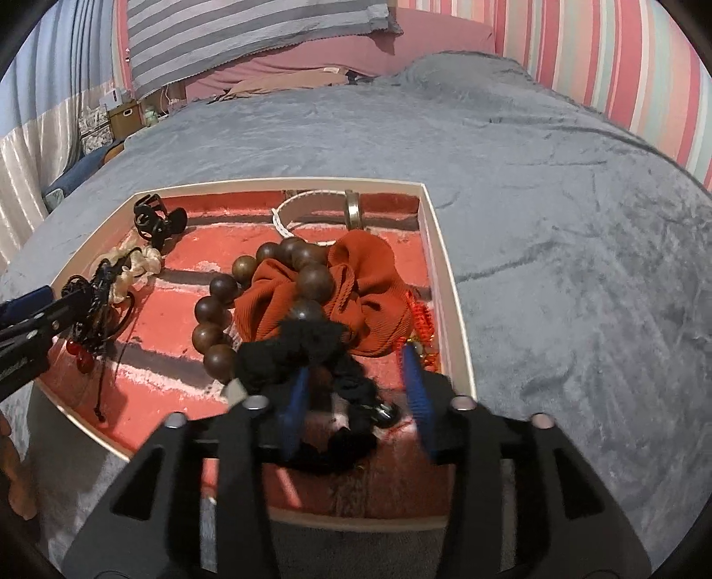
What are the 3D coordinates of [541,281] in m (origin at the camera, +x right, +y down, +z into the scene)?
(0.142, -0.002, 0.175)

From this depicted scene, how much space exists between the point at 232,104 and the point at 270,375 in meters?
1.21

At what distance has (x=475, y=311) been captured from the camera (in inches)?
6.45

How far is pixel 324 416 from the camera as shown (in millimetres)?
121

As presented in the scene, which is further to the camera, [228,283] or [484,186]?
[484,186]

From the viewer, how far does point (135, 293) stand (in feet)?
0.57

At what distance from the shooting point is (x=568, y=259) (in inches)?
7.30

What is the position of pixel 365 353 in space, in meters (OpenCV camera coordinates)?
(0.005, 0.038, 0.144)

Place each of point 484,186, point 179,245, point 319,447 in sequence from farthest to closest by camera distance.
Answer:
point 484,186 > point 179,245 > point 319,447

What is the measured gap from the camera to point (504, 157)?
351mm

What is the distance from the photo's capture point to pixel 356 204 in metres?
0.18

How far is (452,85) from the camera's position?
719 mm

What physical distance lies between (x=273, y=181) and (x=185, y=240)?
0.329ft

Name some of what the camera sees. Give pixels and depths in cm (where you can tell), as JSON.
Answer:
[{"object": "black scrunchie", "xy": [311, 351], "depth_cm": 10.6}, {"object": "orange scrunchie", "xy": [351, 290], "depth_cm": 14.3}, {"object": "small red charm", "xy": [423, 321], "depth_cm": 14.5}, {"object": "wooden bead bracelet", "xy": [213, 311]}]

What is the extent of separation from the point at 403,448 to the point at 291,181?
22.6cm

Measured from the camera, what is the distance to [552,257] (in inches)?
7.50

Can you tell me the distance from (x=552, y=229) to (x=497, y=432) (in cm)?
23.8

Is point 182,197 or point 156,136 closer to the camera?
point 182,197
